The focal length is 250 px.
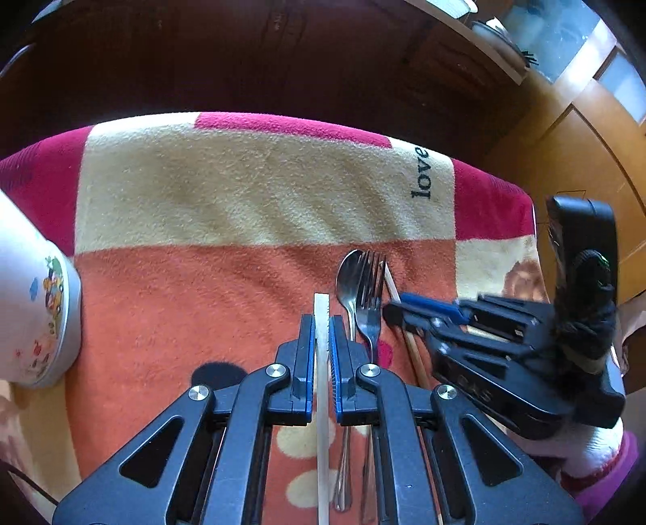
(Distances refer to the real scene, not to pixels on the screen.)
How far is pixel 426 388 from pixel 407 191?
164 millimetres

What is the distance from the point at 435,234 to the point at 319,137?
13.7cm

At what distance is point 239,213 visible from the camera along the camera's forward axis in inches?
6.25

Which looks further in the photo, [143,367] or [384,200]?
[384,200]

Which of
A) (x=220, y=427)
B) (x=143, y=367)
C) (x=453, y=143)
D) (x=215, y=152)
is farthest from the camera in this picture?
(x=453, y=143)

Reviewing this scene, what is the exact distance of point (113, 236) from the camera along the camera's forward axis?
12.8 centimetres

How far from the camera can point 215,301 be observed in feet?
0.481

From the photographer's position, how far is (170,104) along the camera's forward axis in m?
0.613

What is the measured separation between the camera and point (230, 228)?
0.158 metres

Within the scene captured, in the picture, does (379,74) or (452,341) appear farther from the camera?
(379,74)

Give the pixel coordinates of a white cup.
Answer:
(36,307)

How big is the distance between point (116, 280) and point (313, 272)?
14.0 centimetres

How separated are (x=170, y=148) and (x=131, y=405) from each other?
16.9cm

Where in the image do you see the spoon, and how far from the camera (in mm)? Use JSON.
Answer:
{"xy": [348, 279], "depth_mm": 178}

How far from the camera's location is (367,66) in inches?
23.77

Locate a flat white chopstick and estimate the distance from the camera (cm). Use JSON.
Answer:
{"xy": [321, 310], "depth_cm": 12.6}

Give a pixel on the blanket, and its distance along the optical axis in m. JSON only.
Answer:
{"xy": [242, 194], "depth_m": 0.158}

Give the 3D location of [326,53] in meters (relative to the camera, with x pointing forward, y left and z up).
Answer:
(0.559, -0.023, 0.646)

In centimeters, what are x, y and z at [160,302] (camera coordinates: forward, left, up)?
(13.3, 10.1, -2.4)

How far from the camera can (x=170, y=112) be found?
0.643 meters

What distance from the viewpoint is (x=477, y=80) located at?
1.928 feet
